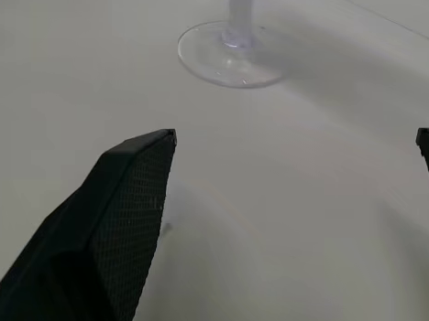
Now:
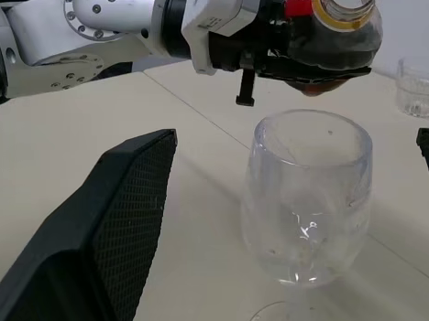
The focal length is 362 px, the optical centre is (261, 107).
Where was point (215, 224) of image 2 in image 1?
[98, 7]
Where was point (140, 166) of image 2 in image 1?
on the gripper
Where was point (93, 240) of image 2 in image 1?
on the gripper
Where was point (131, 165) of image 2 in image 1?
on the gripper
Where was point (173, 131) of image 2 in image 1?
on the gripper
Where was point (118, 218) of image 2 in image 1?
on the gripper
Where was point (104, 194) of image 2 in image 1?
on the gripper
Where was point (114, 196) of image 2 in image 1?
on the gripper
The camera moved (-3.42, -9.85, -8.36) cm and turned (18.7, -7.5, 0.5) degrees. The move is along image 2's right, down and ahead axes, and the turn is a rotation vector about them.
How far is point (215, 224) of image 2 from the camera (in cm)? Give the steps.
In image 1: (98, 7)
Lens distortion: small
With the camera's turn undone = (98, 7) rotated by (-18.7, 7.5, -0.5) degrees = (156, 131)
Parallax in y = 131 - 224 = -93 px
Pixels from centre = 131 - 107 = 24 px
Depth = (focal length · move down - pixels from centre · move ahead) / parallax = (362 · (-9.85) - 24 · (-8.36)) / (-93) = (-3565.7 - (-200.64)) / (-93) = -3365.06 / (-93) = 36.2 cm
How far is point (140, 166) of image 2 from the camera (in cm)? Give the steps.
In image 1: it moves with the camera, so can't triangulate
Estimated depth ≈ 7.6 cm
